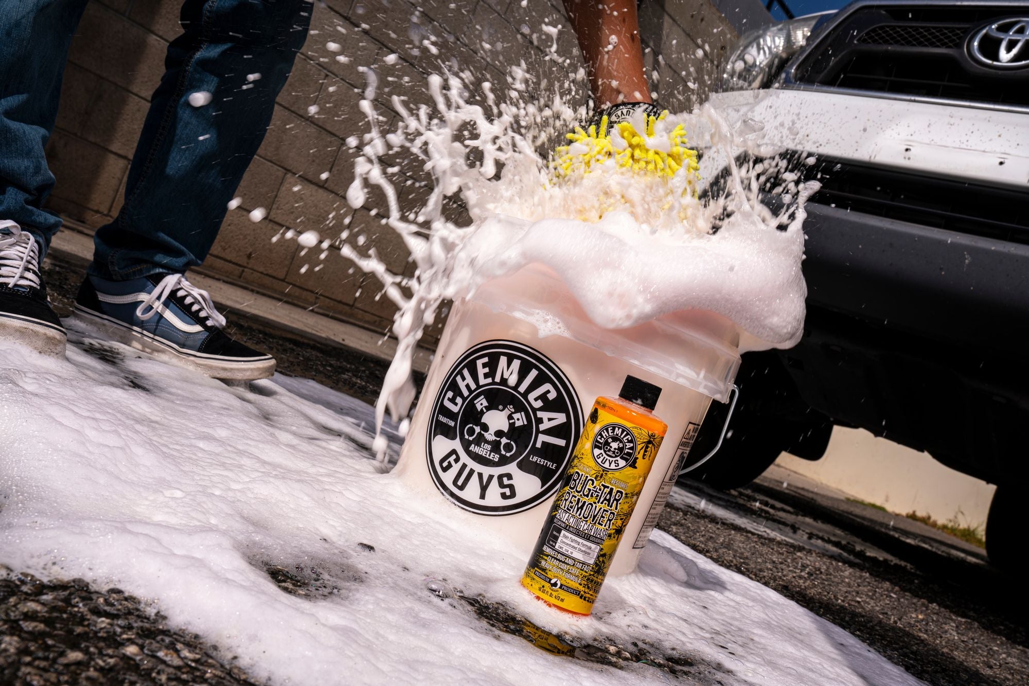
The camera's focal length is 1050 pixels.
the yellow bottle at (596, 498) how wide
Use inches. I'd estimate 2.6 in.
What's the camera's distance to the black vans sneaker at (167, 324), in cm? Maybe 128.7 cm.
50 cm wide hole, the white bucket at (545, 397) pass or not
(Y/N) Y
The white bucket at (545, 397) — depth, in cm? Approximately 100.6 cm.
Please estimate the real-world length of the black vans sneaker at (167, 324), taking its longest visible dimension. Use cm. I'd guess 25.6 cm.
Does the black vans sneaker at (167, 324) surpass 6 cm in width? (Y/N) Y
